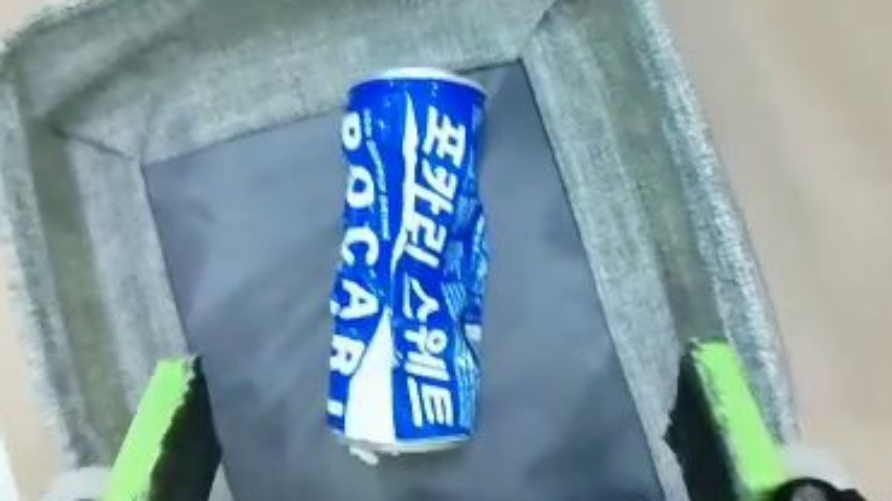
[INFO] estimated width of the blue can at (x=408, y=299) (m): 0.052
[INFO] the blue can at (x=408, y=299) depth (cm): 28.5
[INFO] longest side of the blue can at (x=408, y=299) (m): 0.128
